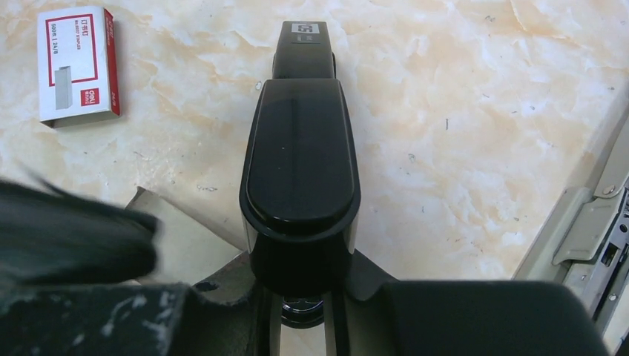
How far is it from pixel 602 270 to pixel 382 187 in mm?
109

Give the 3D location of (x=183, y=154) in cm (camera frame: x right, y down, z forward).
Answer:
(-7.6, -1.5, 18.4)

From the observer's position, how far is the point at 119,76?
0.19 m

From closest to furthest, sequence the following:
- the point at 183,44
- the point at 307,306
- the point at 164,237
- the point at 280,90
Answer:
1. the point at 280,90
2. the point at 307,306
3. the point at 164,237
4. the point at 183,44

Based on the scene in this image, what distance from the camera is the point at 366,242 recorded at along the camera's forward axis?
17.6 centimetres

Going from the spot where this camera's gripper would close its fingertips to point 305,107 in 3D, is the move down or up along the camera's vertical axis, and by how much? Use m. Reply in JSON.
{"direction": "up", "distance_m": 0.041}

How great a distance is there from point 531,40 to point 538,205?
10.9 centimetres

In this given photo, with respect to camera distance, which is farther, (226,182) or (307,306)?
(226,182)

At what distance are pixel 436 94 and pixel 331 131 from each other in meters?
0.14

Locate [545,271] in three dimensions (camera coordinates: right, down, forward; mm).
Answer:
(120, 48, 165)

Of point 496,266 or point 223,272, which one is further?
point 496,266

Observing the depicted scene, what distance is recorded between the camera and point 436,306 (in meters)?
0.03

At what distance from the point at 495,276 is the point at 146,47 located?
0.808 ft

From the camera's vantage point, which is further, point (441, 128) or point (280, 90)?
point (441, 128)

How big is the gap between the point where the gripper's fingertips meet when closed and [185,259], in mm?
72

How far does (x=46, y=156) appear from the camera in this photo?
0.597ft

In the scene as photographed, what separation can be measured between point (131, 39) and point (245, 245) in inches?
5.85

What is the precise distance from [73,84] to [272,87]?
152 mm

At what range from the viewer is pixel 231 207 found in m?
0.18

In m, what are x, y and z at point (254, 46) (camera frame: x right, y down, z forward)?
(-0.038, -0.084, 0.201)

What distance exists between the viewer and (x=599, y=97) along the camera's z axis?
199 mm

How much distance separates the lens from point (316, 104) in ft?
0.29

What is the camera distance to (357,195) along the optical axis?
7.0 cm

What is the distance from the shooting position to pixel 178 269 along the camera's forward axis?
0.17 m

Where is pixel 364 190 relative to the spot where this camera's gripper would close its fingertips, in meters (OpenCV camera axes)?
(0.032, -0.015, 0.033)

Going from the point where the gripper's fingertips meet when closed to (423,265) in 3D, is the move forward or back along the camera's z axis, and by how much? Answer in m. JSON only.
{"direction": "forward", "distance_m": 0.025}

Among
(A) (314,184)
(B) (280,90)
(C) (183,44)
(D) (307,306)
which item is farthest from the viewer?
(C) (183,44)
